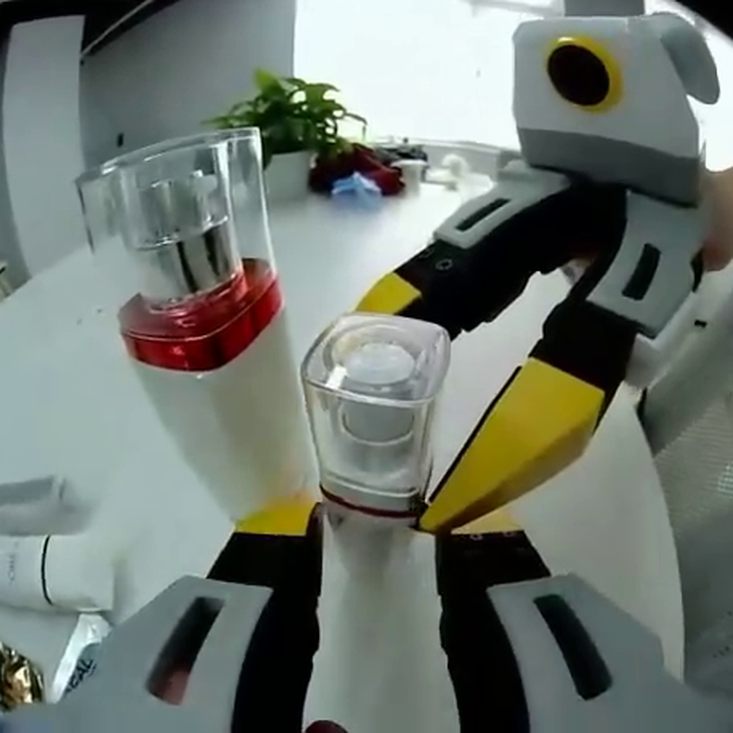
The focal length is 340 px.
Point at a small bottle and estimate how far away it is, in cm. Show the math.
Location: (376, 368)
Endpoints: (309, 406), (431, 425)
Apparent size = √((431 - 309)² + (425 - 406)²) = 123 px
Physical size ≈ 2.6 cm
Distance = focal length · physical size / apparent size = 340 · 2.6 / 123 = 7.2 cm
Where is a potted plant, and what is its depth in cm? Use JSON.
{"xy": [297, 116], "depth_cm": 67.8}
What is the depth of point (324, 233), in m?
0.54
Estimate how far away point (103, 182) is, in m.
0.04
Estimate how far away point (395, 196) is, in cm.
80.7
